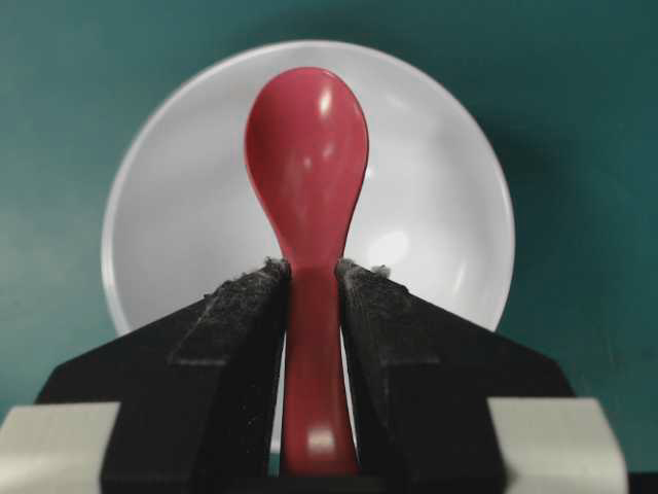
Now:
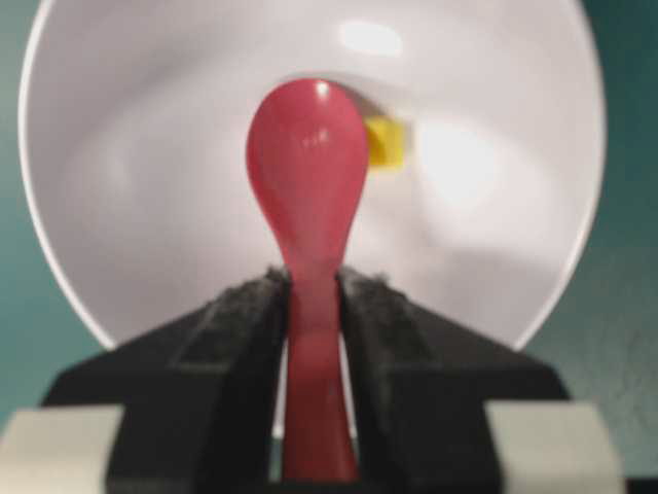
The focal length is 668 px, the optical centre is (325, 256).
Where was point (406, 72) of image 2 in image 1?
[387, 203]
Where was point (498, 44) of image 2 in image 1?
[448, 173]
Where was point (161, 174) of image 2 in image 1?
[197, 265]
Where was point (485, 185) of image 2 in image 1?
[444, 278]
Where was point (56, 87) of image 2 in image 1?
[135, 184]
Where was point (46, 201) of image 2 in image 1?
[113, 259]
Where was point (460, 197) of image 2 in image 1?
[426, 291]
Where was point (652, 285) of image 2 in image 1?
[591, 383]
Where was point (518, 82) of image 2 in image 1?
[463, 197]
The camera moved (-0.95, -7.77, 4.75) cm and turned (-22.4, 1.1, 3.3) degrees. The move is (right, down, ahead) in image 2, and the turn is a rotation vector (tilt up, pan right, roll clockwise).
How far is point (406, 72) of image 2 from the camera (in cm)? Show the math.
Same point in image 1: (387, 203)
Lens distortion: small
Corrected for the turn = (387, 203) rotated by (22.4, -1.1, -3.3) degrees = (369, -87)
Disparity in y = -87 - 72 = -159 px
Pixels from centre = -87 - 256 = -343 px
Depth = (focal length × move down - pixels from centre × move ahead) / disparity = (668 × (-7.77) - (-343) × 4.75) / (-159) = (-5190.36 - (-1629.25)) / (-159) = -3561.11 / (-159) = 22.4 cm
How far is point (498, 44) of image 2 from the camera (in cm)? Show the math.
Same point in image 1: (448, 173)
Lens distortion: small
Corrected for the turn = (448, 173) rotated by (22.4, -1.1, -3.3) degrees = (437, -129)
Disparity in y = -129 - 44 = -173 px
Pixels from centre = -129 - 256 = -385 px
Depth = (focal length × move down - pixels from centre × move ahead) / disparity = (668 × (-7.77) - (-385) × 4.75) / (-173) = (-5190.36 - (-1828.75)) / (-173) = -3361.61 / (-173) = 19.4 cm
